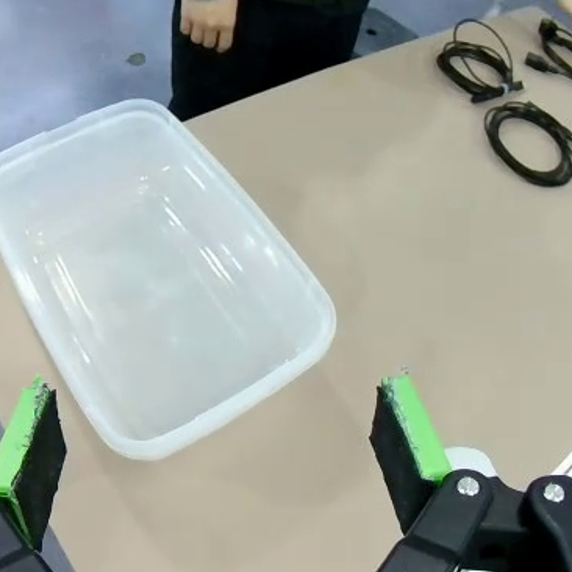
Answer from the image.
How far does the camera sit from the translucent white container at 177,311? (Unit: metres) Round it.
0.56 m
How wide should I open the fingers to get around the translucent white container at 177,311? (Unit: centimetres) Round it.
21 cm
